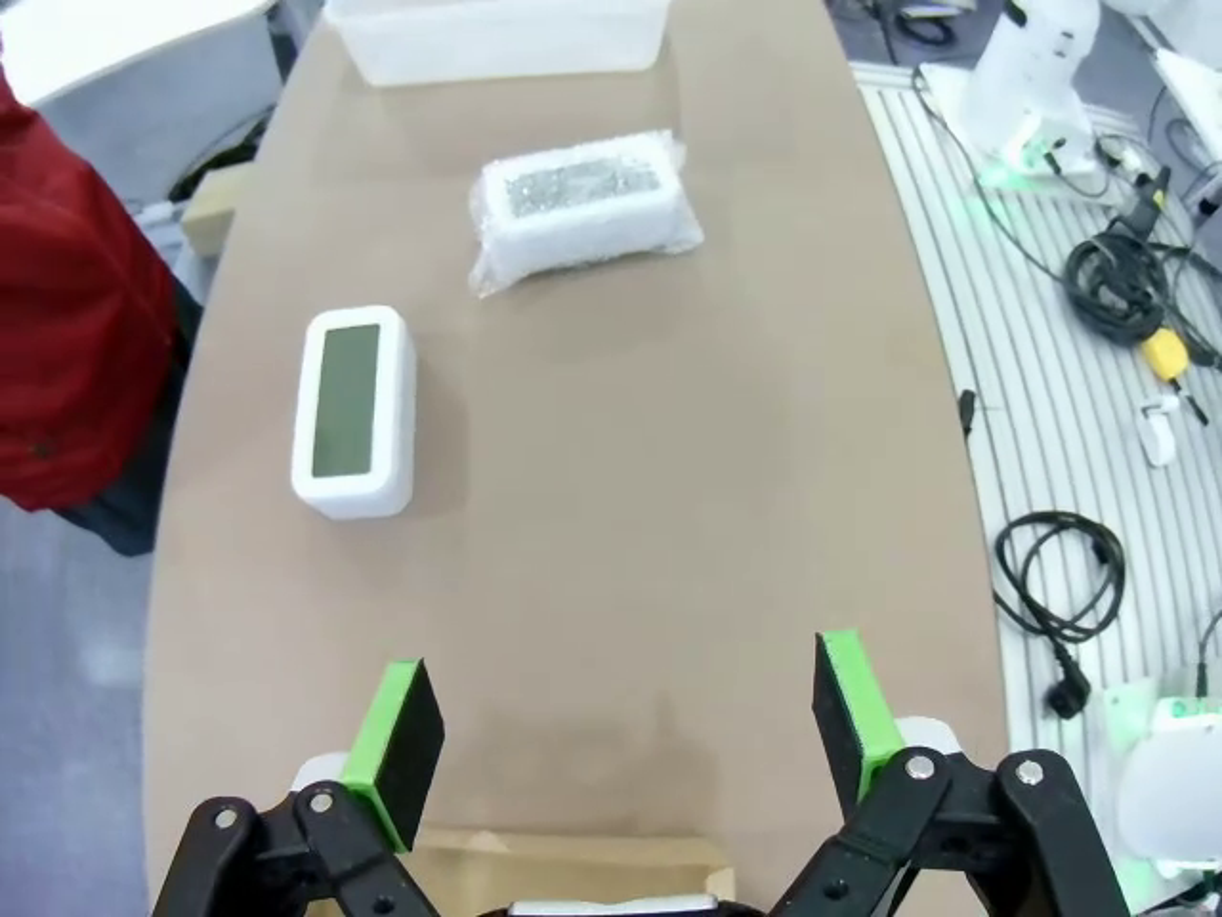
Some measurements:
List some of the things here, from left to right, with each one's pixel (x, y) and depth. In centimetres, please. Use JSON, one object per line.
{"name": "white digital device", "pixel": [356, 409], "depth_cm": 42.2}
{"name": "white plastic bin", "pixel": [392, 42], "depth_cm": 52.8}
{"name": "brown cardboard box", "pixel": [464, 872], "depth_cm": 36.5}
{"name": "plastic-wrapped white device", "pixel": [608, 199], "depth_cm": 46.9}
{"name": "coiled black power cord", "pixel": [1070, 696], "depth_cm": 49.1}
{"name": "coiled black power cord", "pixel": [1121, 287], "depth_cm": 63.9}

